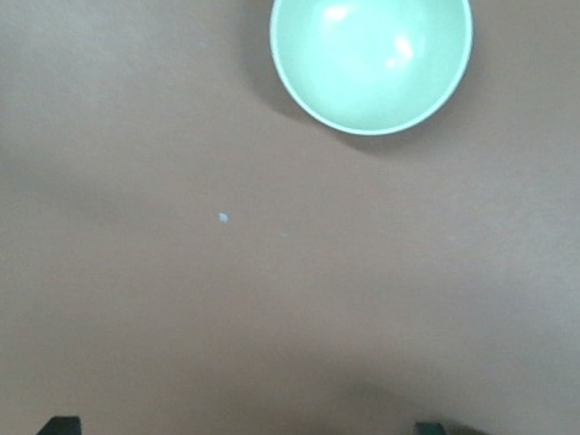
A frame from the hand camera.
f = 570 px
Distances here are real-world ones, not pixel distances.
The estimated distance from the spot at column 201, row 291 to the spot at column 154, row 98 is 0.157 m.
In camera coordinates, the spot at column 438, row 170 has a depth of 0.446 m.
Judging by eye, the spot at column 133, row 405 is 0.463 m from the camera.
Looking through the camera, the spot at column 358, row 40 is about 0.423 m away.
